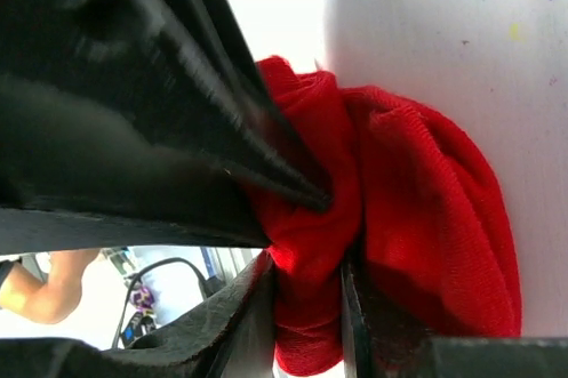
I need to know whether the red fabric sock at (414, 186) is less than 13 cm from the hand's fingertips. Return JSON.
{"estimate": true}
